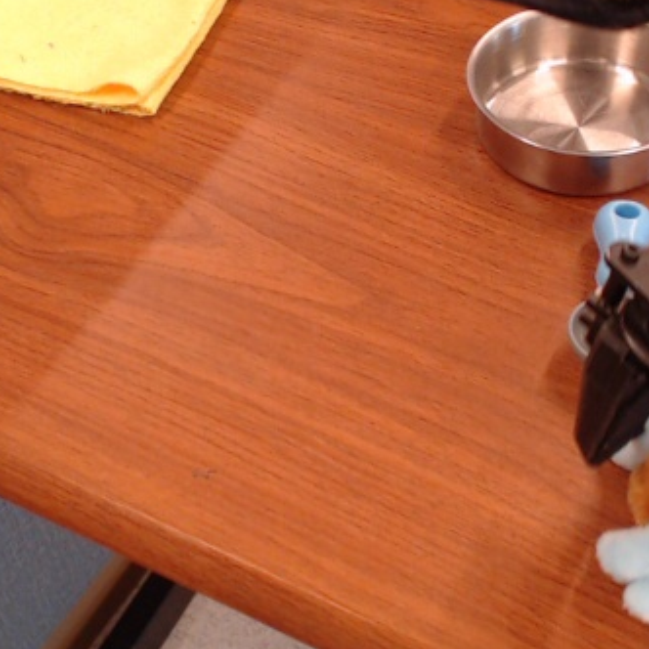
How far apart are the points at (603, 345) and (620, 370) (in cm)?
0.8
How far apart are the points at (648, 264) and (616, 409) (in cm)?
4.3
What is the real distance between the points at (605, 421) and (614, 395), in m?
0.012
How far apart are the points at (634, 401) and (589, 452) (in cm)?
2.2
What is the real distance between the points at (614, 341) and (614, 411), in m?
0.023
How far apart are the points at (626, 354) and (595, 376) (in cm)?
1.6
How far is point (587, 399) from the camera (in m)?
0.338
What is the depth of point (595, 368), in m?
0.330
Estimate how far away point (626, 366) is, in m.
0.320
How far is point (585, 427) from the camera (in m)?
0.344
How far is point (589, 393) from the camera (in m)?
0.336
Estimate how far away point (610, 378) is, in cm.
32.7
